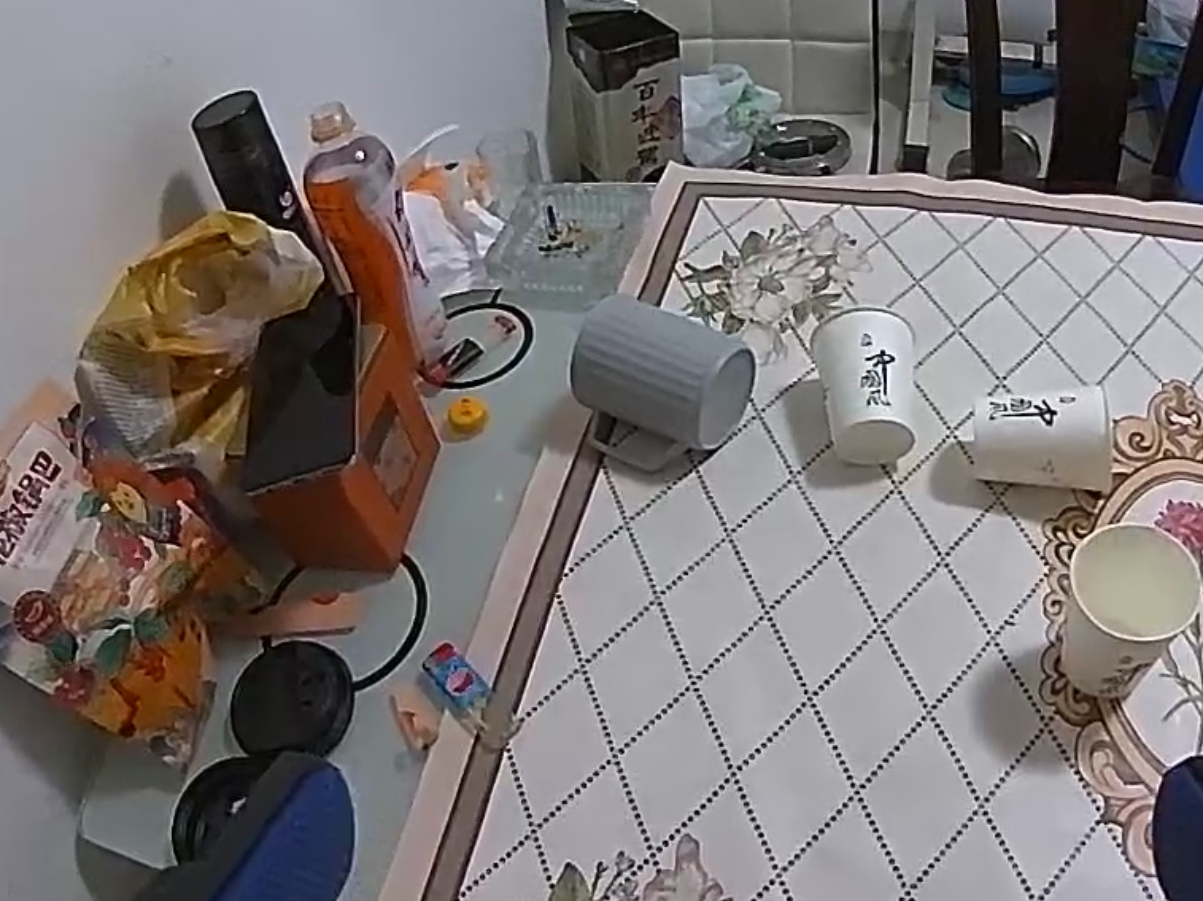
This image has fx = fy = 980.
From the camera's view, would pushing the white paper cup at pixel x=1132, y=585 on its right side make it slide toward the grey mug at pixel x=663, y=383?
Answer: yes
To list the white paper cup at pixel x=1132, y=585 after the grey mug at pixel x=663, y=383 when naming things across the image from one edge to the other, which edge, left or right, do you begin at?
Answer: left
